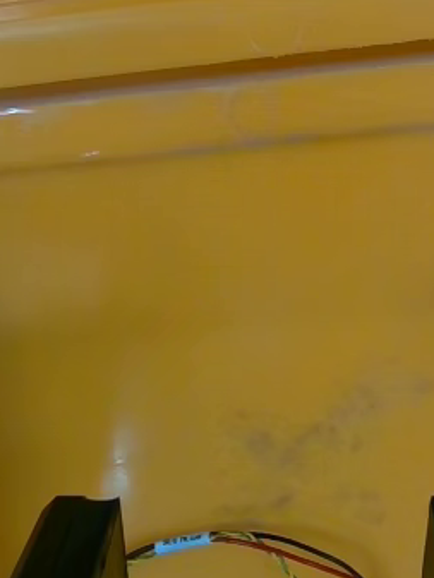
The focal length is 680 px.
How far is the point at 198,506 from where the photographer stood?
289mm

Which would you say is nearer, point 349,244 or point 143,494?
point 349,244

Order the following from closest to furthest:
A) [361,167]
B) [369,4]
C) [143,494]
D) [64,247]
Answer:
[369,4]
[361,167]
[64,247]
[143,494]

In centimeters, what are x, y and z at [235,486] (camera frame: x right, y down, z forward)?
(0.8, 7.7, 28.3)

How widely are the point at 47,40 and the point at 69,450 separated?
17.8 cm

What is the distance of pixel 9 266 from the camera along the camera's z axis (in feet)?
0.822

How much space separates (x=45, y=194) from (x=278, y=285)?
3.43 inches

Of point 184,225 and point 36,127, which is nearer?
point 36,127

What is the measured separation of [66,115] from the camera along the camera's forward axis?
6.28 inches

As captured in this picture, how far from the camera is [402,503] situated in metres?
0.279

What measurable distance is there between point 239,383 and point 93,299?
0.205 ft

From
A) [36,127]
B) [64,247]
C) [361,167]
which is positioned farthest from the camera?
[64,247]

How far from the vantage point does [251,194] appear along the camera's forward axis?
9.02 inches

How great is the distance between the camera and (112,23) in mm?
149

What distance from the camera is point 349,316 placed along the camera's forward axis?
24.5 cm

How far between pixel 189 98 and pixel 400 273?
115 mm

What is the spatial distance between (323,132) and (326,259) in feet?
0.287

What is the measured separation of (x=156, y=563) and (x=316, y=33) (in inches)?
9.37

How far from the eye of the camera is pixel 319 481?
0.912 ft

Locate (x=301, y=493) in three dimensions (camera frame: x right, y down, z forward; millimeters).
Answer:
(34, 80, 281)

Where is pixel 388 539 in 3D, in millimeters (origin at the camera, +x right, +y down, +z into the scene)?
(70, 101, 287)

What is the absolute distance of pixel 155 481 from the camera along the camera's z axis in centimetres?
28.6
